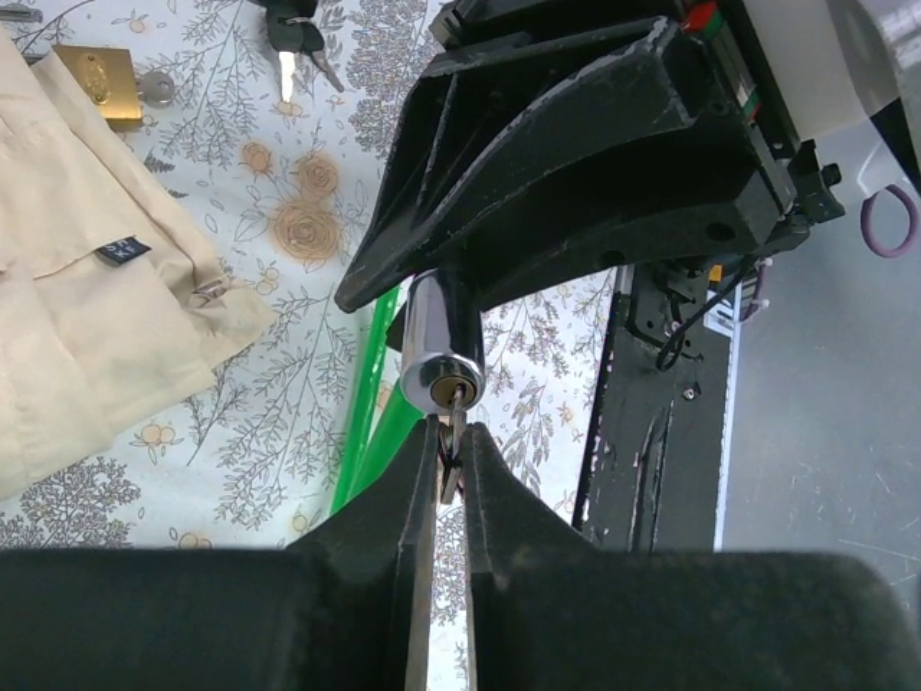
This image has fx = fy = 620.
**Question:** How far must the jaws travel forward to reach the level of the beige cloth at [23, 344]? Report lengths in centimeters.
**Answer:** 9

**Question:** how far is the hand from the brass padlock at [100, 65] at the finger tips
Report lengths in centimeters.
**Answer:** 34

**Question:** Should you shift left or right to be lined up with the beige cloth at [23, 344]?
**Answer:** left

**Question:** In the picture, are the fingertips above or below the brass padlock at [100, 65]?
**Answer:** below

